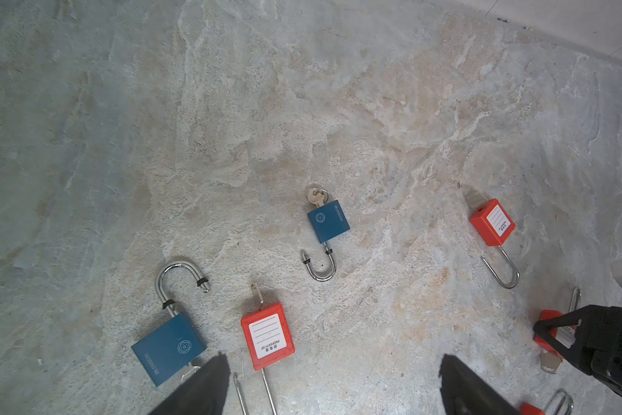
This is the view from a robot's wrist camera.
> Answer left or right: which side of the hand is the key at (x=317, y=196) on in the photo?
left
> Does the gripper's pointing line miss the small blue padlock at (x=328, y=226) by more than 4.5 cm? True or false?
false
> After a forward step of 40 cm, would the gripper's fingertips sit beyond the small blue padlock at (x=328, y=226)? True or false?
true
